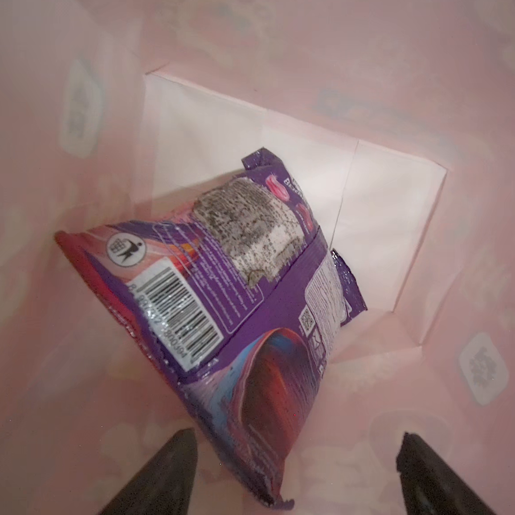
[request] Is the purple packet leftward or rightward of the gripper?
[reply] Left.
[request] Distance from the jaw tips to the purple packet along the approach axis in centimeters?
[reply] Approximately 7.1 cm.
